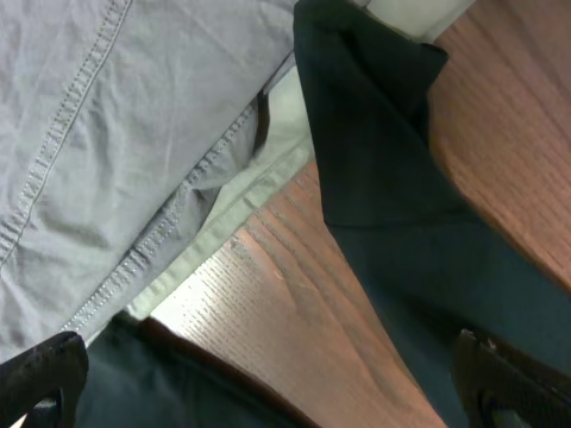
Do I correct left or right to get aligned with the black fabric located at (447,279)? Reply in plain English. The black fabric located at (447,279) is positioned to the gripper's right.
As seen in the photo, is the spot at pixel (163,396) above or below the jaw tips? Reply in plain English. The spot at pixel (163,396) appears below the jaw tips in the photo.
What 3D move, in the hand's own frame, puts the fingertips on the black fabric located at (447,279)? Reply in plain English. Using the gripper's own axes, the move from the fingertips to the black fabric located at (447,279) is 114 millimeters right, 74 millimeters down and 132 millimeters forward.
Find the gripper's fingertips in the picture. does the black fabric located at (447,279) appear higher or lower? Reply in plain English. In the picture, the black fabric located at (447,279) appears higher than the gripper's fingertips.
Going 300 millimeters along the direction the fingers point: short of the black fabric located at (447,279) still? no
